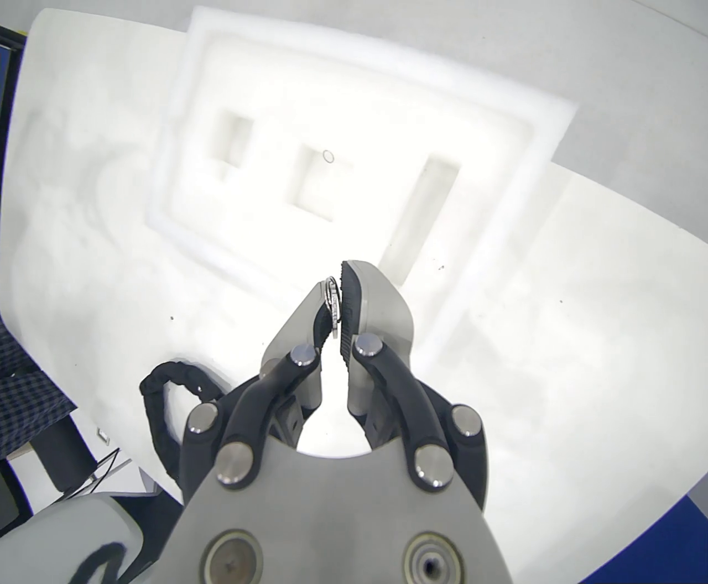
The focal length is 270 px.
### Can you see whether the point at (334, 311) or the spot at (130, 273) is farther from the camera?
spot at (130, 273)

### How far is the foam tray at (355, 109) away from the spot at (138, 208) in inches? Just the number.
11.4

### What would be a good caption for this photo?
A robotic gripper reaches over a white table toward a foam tray with cut-out slots.

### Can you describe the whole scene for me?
A grey and black two-jaw gripper is seen from above, holding a small shiny metal piece over a white table with a curved edge. Ahead of it sits a white tray with three rectangular recesses and a tiny ring lying near the middle one. A black loop lies on the table to the left, with pale floor beyond the table and some dark patterned fabric at the left edge.

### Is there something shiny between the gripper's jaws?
Yes, a small silvery object.

### Depth of the foam tray at (355, 109) from the viewer in inches? Just the number.
7.4

